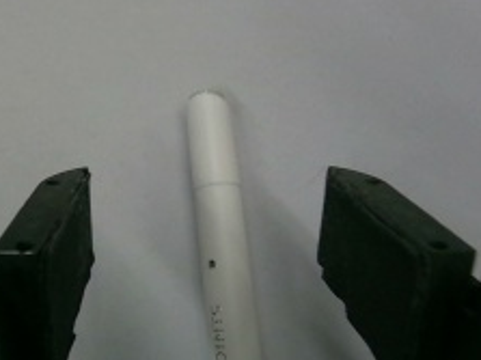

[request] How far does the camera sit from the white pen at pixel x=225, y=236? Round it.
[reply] 12 centimeters.
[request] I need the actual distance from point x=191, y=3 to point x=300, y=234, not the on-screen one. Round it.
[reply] 8 centimeters.
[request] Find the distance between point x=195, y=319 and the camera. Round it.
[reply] 12 centimeters.
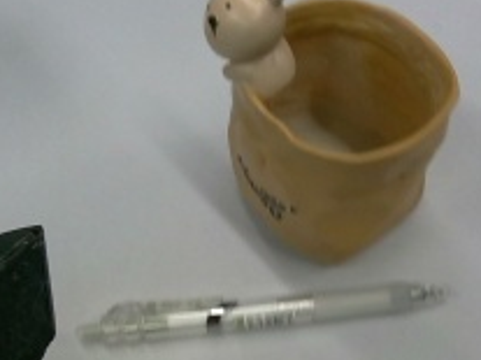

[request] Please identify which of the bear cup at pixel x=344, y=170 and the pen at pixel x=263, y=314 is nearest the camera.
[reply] The bear cup.
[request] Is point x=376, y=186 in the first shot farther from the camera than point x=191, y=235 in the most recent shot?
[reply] No.
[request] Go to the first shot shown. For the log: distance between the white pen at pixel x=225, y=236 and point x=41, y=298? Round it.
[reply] 6 centimeters.
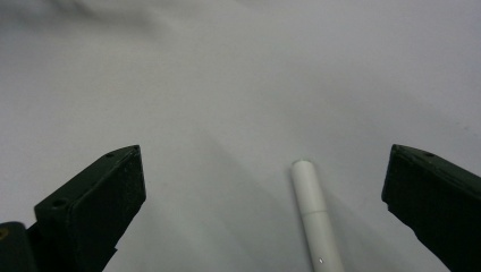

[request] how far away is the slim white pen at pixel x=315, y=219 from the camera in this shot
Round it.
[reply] 11 centimeters.
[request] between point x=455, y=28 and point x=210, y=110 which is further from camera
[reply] Point x=455, y=28.
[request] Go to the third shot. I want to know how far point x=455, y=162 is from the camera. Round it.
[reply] 14 centimeters.
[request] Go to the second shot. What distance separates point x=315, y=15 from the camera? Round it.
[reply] 19 centimeters.
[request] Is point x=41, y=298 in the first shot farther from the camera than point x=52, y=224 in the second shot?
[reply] No.
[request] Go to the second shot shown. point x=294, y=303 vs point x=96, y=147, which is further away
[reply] Point x=96, y=147.
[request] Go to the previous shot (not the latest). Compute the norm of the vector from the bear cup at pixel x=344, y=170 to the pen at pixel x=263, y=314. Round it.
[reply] 8 centimeters.
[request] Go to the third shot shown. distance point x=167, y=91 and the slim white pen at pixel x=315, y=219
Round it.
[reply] 12 centimeters.
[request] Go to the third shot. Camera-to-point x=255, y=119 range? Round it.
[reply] 15 centimeters.
